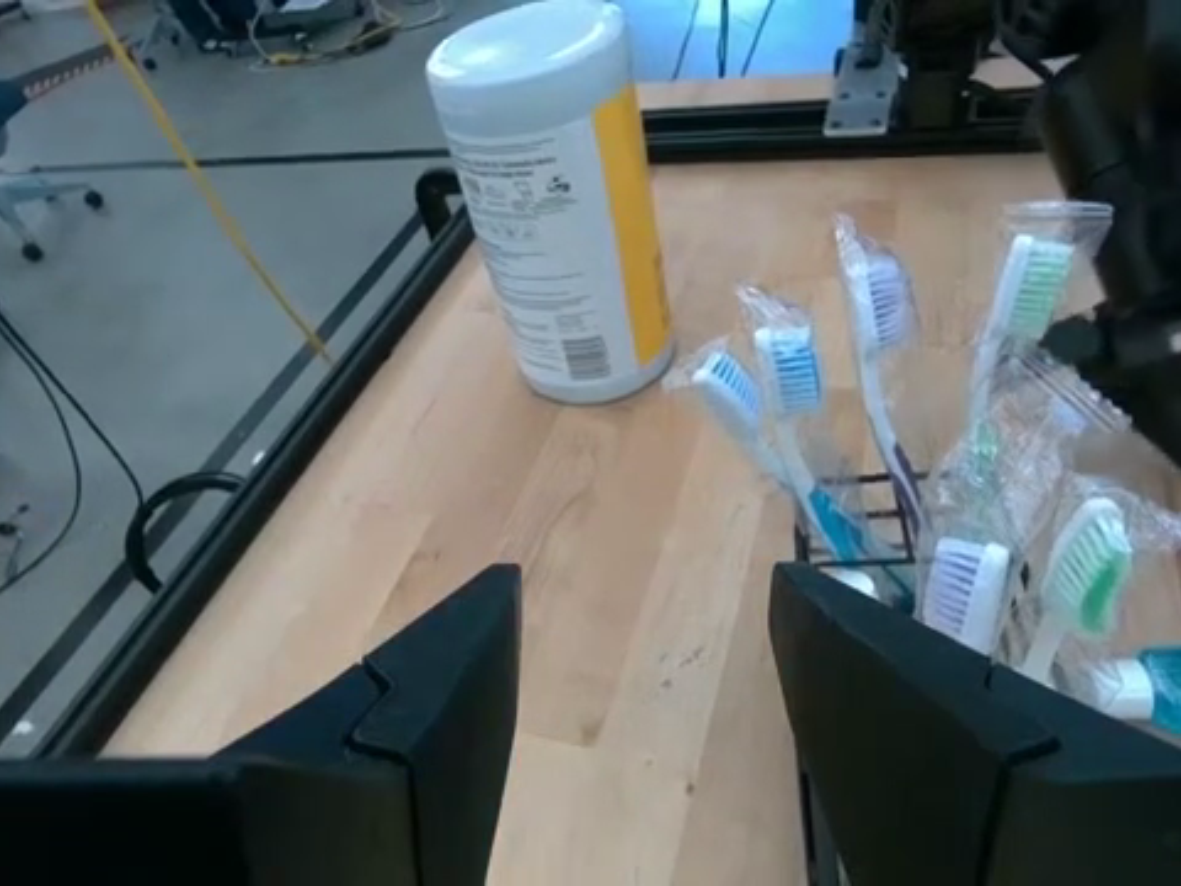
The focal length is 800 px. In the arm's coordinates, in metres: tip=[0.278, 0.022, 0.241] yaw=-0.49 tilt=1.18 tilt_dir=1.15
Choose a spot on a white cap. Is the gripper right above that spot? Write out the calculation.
White cap: pixel (1120, 678)
Where the gripper would land: below the image
Offset right in the image ≈ 0.168 m
Offset up in the image ≈ 0.097 m
Image right, in the arm's axes = (cos(yaw), sin(yaw)) = (cos(-0.49), sin(-0.49)) = (0.882, -0.471)
Image up, in the arm's axes = (-sin(yaw), cos(yaw)) = (0.471, 0.882)
Move = offset right * image right + offset up * image up = 0.168 * (0.882, -0.471) + 0.097 * (0.471, 0.882) = (0.194, 0.006) m
Target = tip + move = (0.278, 0.022) + (0.194, 0.006) = (0.472, 0.028) m
Distance to move = sqrt(0.194^2 + 0.006^2) = 0.194 m
Lined up (within 0.02 m)? 0.194 >= 0.02, so no
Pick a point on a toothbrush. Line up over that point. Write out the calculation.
Toothbrush: pixel (1071, 599)
Where the gripper would land: below the image
Offset right in the image ≈ 0.092 m
Offset up in the image ≈ 0.042 m
Image right, in the arm's axes = (cos(yaw), sin(yaw)) = (cos(-0.49), sin(-0.49)) = (0.882, -0.471)
Image up, in the arm's axes = (-sin(yaw), cos(yaw)) = (0.471, 0.882)
Move = offset right * image right + offset up * image up = 0.092 * (0.882, -0.471) + 0.042 * (0.471, 0.882) = (0.101, -0.006) m
Target = tip + move = (0.278, 0.022) + (0.101, -0.006) = (0.379, 0.016) m
Distance to move = sqrt(0.101^2 + (-0.006)^2) = 0.101 m
Already lined up (within 0.02 m)? 0.101 >= 0.02, so no
